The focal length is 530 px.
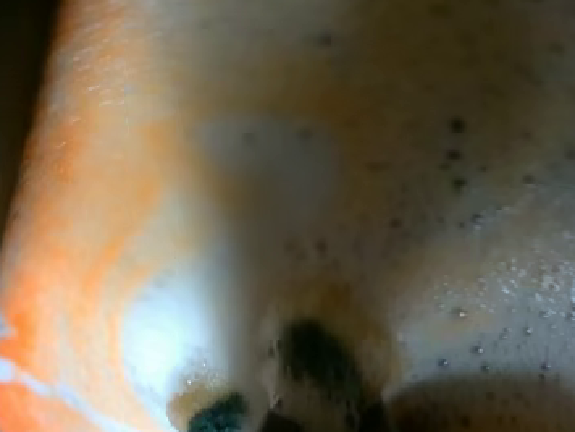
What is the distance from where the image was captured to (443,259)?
0.074 metres

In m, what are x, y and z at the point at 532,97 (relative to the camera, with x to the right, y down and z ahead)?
(0.028, -0.014, 0.058)

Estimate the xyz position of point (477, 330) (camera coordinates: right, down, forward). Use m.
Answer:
(0.029, 0.018, 0.079)

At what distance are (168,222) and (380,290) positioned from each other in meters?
0.036

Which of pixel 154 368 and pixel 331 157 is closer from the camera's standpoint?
pixel 331 157

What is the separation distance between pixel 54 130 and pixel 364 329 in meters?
0.058

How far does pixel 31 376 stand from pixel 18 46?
82mm

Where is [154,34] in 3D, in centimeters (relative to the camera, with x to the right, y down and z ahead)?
(-1.7, -2.3, 6.9)

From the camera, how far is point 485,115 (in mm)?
61

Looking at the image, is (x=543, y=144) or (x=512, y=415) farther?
(x=512, y=415)

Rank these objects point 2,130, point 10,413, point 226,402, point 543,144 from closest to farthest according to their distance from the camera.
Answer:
point 543,144 < point 2,130 < point 226,402 < point 10,413

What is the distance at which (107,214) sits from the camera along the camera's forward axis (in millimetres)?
89

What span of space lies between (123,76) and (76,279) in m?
0.044

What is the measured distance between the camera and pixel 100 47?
0.072 m

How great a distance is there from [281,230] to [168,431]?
67 mm

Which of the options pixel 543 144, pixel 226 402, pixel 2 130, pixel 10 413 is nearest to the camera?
pixel 543 144

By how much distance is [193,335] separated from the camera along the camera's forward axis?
100 millimetres

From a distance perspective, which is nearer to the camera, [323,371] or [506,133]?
[506,133]

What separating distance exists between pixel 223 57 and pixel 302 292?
3.9 cm

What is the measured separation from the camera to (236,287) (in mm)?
90

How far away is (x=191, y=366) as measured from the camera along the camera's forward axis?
0.345 ft

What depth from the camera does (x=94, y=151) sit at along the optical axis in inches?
3.26

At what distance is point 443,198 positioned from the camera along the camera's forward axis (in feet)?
0.226
